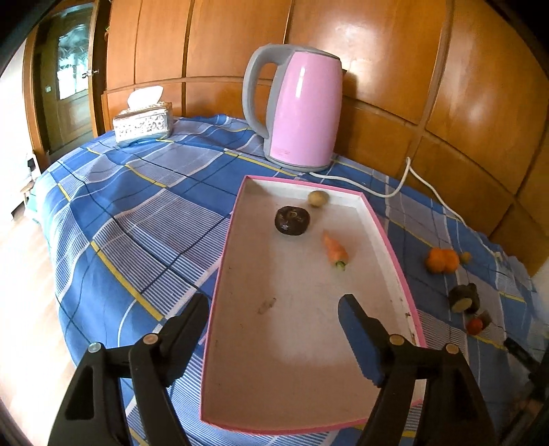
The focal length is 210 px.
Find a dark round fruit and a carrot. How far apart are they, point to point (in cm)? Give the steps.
Dark round fruit: at (292, 220), depth ≈ 24.7 cm
Carrot: at (338, 256), depth ≈ 22.7 cm
Offset across the image ≈ 6.4 cm
Depth offset = 24.7 − 22.7 = 2.0 cm
Distance = √(offset across the image² + depth offset²) = √(6.4² + 2.0²) = 6.7 cm
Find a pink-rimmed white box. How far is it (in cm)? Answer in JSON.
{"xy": [281, 371], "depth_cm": 14.6}
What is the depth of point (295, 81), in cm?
28.1
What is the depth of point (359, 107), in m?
0.418
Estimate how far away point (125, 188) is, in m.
0.298
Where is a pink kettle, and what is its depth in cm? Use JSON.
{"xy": [304, 106], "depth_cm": 30.7}
